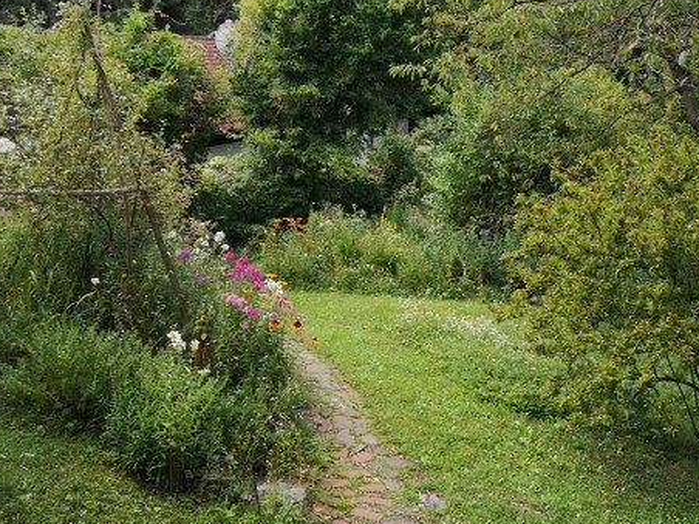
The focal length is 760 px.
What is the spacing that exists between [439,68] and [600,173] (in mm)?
1806

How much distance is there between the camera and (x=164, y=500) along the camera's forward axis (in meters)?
4.35

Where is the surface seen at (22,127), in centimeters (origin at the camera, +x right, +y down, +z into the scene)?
(-280, -116, 677)

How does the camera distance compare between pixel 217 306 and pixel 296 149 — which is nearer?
pixel 217 306

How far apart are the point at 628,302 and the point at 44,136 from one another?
4.75 m

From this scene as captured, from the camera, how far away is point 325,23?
45.0ft

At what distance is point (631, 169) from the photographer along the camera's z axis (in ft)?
18.1

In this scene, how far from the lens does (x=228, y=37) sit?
728 inches

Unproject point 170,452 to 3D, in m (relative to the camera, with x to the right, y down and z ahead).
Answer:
(-1.03, 1.10, 4.48)

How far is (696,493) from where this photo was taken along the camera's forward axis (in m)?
4.87

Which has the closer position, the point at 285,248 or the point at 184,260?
the point at 184,260

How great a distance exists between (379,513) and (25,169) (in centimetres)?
406

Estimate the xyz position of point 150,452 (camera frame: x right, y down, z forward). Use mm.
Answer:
(-1148, 1106, 4507)

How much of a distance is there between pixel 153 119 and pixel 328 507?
995 centimetres

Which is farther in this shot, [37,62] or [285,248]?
[285,248]

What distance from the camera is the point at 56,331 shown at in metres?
5.41

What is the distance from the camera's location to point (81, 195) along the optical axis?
5.11m

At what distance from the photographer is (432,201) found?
12.1 metres

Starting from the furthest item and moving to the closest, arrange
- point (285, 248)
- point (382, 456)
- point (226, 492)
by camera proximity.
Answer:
point (285, 248) > point (382, 456) > point (226, 492)

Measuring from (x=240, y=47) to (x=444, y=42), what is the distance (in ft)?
30.1

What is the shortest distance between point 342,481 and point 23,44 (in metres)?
7.18

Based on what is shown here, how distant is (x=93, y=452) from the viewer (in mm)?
4628

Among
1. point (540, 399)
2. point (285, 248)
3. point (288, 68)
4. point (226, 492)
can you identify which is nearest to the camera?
point (226, 492)
